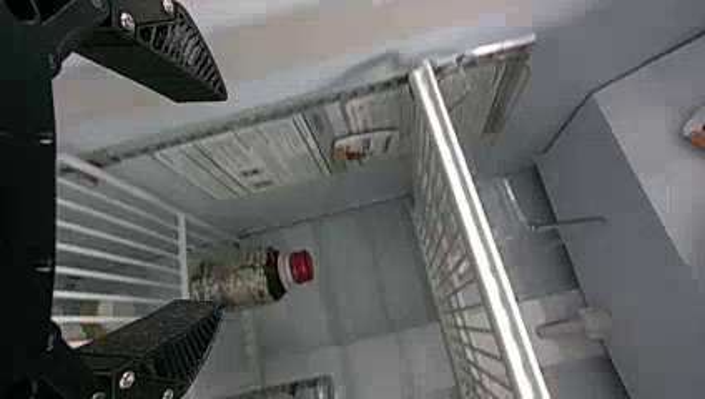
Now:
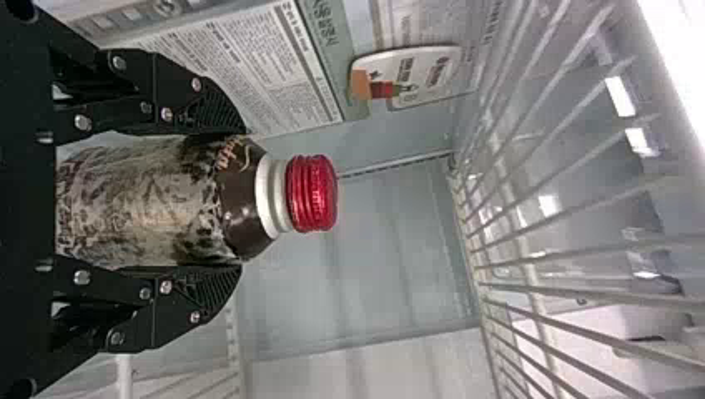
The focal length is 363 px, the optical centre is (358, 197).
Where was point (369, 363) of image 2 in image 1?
[355, 353]
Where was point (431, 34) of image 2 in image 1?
[380, 125]
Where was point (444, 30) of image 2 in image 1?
[388, 123]
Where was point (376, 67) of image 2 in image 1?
[348, 143]
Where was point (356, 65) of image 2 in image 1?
[336, 143]
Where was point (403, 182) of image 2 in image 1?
[377, 215]
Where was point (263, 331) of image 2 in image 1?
[273, 335]
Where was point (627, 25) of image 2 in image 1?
[433, 144]
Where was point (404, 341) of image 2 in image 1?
[382, 335]
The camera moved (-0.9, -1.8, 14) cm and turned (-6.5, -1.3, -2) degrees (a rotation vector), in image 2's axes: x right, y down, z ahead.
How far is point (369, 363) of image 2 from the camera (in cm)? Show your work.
Match in image 1: (355, 353)
Lens distortion: small
Corrected for the turn = (355, 353) rotated by (6.5, 1.3, 2) degrees = (359, 306)
Disparity in y = 306 − 363 = -57 px
Pixels from centre = 306 − 197 = 109 px
Depth = (focal length × move down − pixels from centre × move ahead) / disparity = (363 × (-1.8) − 109 × 14) / (-57) = (-653.4 − 1526) / (-57) = -2179.4 / (-57) = 38.2 cm
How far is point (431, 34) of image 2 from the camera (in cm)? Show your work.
Match in image 1: (380, 125)
Lens distortion: small
Corrected for the turn = (380, 125) rotated by (6.5, 1.3, 2) degrees = (392, 82)
Disparity in y = 82 − 34 = 48 px
Pixels from centre = 82 − 197 = -115 px
Depth = (focal length × move down − pixels from centre × move ahead) / disparity = (363 × (-1.8) − (-115) × 14) / 48 = (-653.4 − (-1610)) / 48 = 956.6 / 48 = 19.9 cm
